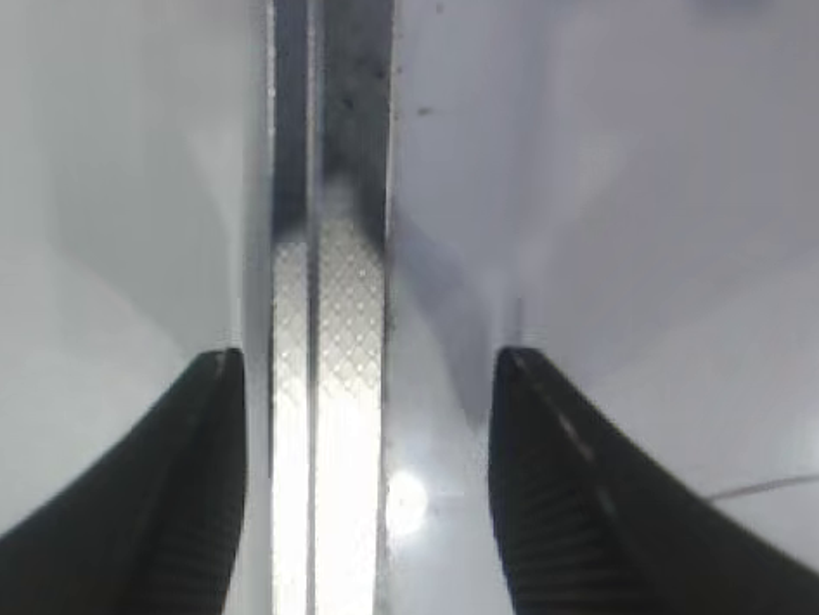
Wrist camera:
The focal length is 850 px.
Side offset from my fingertips to the grey frame strip at [328, 371] (cm)?

left 0.6 cm

